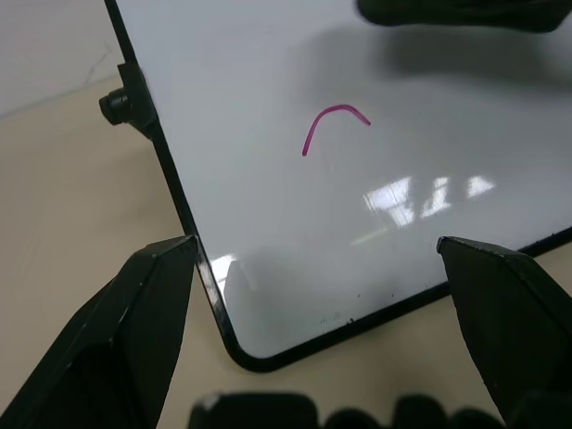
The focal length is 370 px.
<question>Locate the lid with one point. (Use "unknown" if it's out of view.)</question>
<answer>unknown</answer>
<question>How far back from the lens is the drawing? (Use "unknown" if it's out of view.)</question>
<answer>Close to 15.1 cm.</answer>
